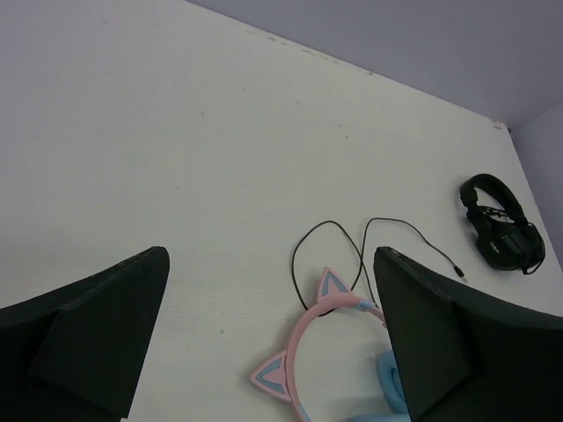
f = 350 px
Q1. Of the point at (75, 120) and the point at (147, 69), which lies nearer to the camera?
A. the point at (75, 120)
B. the point at (147, 69)
A1. A

Q2. How far does the point at (95, 100) sit from the point at (75, 120)?
A. 5.7 cm
B. 2.0 cm
C. 4.0 cm
D. 2.8 cm
A2. C

Q3. Estimate the camera's range to the point at (184, 166).
A. 82.2 cm
B. 146.9 cm
C. 46.0 cm
A3. C

